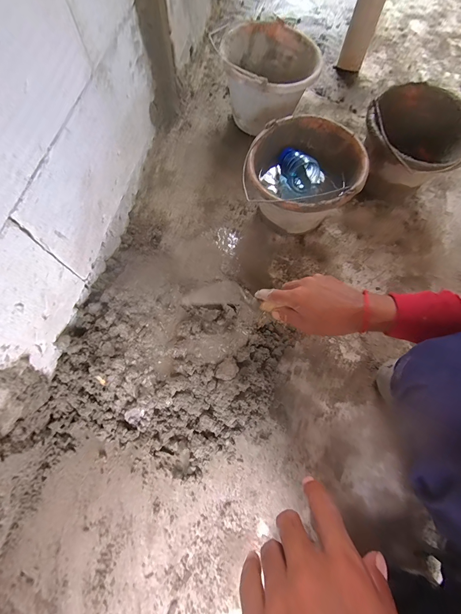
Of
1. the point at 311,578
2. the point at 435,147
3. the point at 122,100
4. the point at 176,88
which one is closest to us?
the point at 311,578

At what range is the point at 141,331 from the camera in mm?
497

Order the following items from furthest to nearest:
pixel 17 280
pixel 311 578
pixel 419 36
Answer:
1. pixel 419 36
2. pixel 17 280
3. pixel 311 578

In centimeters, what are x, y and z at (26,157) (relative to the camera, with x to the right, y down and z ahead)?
(-26.9, -19.8, 36.4)

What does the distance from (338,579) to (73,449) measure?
1.639 ft

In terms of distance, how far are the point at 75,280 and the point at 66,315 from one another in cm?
6.7

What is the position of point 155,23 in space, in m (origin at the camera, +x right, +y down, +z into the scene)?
(-0.159, -0.604, 0.586)

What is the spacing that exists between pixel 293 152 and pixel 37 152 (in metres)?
0.458

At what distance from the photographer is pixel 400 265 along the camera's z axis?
638 millimetres

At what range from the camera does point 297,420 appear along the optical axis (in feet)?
1.747

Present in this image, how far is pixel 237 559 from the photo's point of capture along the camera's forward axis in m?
0.461

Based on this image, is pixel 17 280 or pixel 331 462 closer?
pixel 17 280

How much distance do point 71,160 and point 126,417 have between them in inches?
17.21

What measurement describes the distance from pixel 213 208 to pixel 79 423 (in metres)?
0.550

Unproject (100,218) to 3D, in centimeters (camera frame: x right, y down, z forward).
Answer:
(-26.0, -17.7, 54.9)

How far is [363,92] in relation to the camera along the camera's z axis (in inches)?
33.41

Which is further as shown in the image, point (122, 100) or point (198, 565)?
point (122, 100)

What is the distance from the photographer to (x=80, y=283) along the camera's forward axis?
52.8 cm

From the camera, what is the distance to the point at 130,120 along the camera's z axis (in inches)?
22.93

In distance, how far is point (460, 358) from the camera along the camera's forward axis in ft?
0.760

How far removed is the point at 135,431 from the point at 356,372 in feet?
1.444

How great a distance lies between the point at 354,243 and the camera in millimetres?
665

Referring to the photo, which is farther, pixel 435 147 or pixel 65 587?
pixel 435 147
